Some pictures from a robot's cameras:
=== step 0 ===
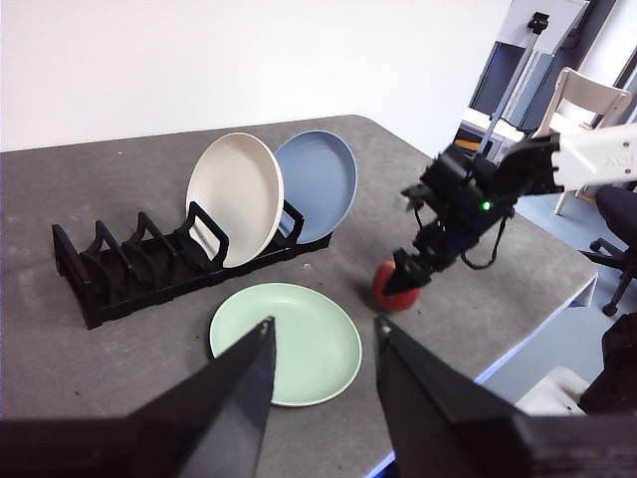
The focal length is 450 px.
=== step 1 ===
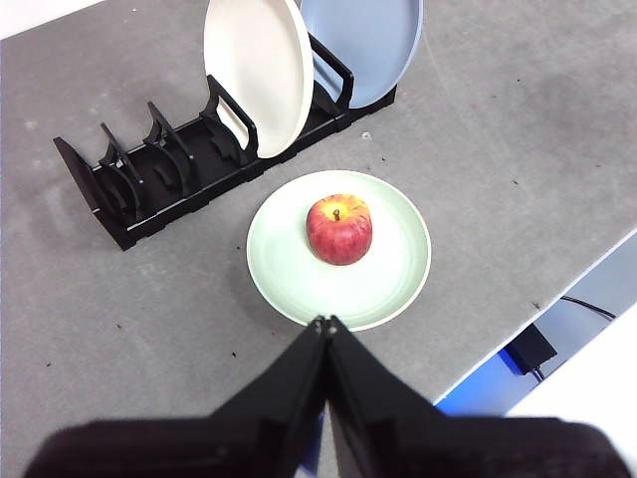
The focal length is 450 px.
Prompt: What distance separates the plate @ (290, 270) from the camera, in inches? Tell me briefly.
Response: From the lens, the plate @ (290, 270) is about 19.7 in away.

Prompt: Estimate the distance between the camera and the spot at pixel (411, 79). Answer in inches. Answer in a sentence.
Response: The camera depth at the spot at pixel (411, 79) is 25.5 in.

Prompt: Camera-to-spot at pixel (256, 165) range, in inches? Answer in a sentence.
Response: From the viewpoint of this photo, the spot at pixel (256, 165) is 21.7 in away.

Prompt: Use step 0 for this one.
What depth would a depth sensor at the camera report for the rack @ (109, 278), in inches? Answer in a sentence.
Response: The camera sees the rack @ (109, 278) at a depth of 23.4 in.

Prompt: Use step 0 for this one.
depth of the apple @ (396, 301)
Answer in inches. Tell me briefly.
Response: From the lens, the apple @ (396, 301) is about 26.8 in away.

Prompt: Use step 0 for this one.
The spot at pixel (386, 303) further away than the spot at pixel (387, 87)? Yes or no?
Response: no

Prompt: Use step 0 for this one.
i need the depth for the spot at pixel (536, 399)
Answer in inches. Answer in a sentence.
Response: The camera depth at the spot at pixel (536, 399) is 24.9 in.

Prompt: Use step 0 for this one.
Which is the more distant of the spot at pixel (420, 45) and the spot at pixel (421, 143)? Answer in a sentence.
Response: Of the spot at pixel (420, 45) and the spot at pixel (421, 143), the more distant from the viewpoint is the spot at pixel (421, 143).

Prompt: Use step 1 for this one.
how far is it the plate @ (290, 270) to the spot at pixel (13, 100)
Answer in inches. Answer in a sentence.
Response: In the real scene, the plate @ (290, 270) and the spot at pixel (13, 100) are separated by 18.5 in, point to point.

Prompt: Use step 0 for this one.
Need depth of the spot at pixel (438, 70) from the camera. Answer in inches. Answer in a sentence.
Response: Looking through the camera, the spot at pixel (438, 70) is about 58.4 in away.

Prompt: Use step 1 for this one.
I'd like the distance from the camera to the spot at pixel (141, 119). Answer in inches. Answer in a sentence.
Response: Looking through the camera, the spot at pixel (141, 119) is about 24.1 in away.

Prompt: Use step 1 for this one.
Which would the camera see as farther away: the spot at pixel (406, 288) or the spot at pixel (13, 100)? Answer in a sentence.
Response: Comparing how far the spot at pixel (406, 288) and the spot at pixel (13, 100) are from the camera, the farther is the spot at pixel (13, 100).

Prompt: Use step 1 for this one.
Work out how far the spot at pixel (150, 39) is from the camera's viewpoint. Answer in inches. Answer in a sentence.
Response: The image puts the spot at pixel (150, 39) at a depth of 27.3 in.

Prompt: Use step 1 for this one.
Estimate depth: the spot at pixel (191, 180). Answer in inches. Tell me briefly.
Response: The depth of the spot at pixel (191, 180) is 20.7 in.

